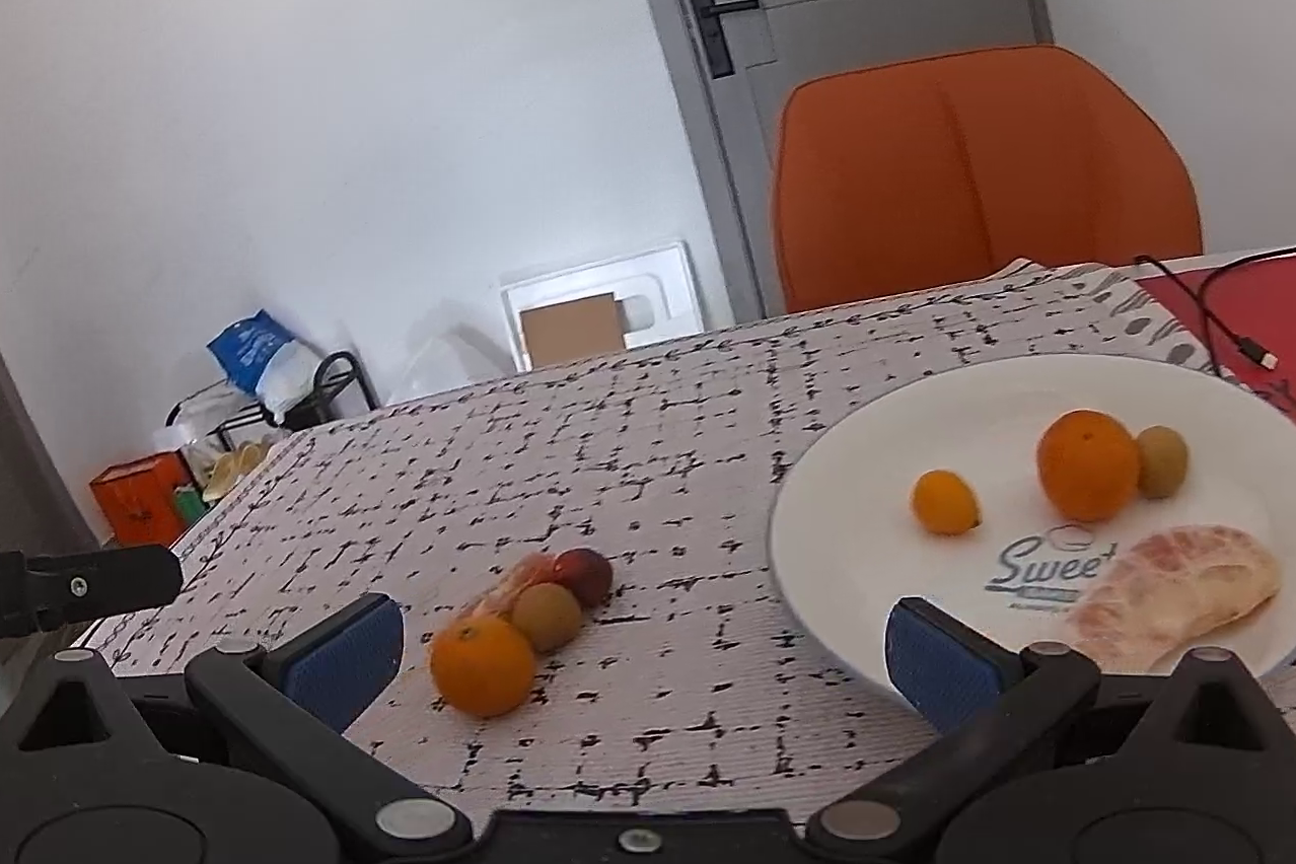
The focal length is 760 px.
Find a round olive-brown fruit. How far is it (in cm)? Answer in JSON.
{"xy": [548, 613], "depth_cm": 28.1}
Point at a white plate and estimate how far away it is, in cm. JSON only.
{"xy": [852, 549], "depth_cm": 26.2}
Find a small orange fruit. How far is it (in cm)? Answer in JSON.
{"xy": [1088, 461], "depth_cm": 23.5}
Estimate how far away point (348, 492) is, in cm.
47.7
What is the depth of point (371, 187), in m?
1.763
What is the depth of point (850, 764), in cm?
20.0
